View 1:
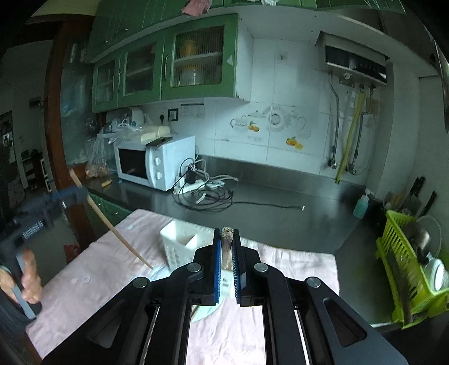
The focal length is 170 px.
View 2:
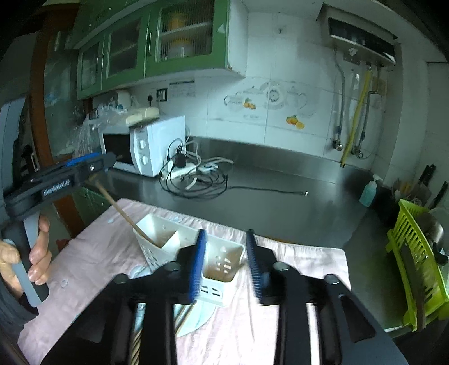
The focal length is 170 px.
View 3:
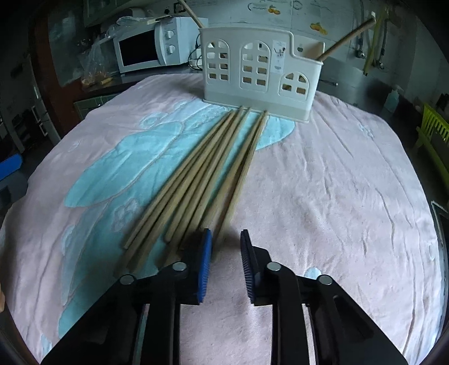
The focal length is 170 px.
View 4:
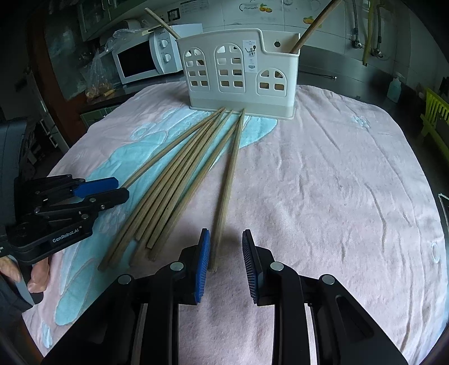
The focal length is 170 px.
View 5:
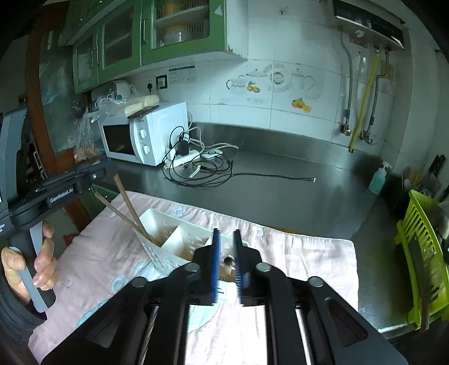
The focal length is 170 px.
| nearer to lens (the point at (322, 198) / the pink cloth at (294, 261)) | The pink cloth at (294, 261) |
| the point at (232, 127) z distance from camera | 884 millimetres |
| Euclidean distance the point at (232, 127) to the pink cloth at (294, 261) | 738 millimetres |
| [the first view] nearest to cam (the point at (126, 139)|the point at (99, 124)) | The point at (126, 139) |
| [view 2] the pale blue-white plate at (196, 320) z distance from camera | 263 millimetres |
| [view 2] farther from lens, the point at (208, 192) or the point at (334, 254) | The point at (208, 192) |
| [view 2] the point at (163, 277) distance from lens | 75 millimetres |
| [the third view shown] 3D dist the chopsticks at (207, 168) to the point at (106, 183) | 125 millimetres |
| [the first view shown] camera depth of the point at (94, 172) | 976 millimetres |
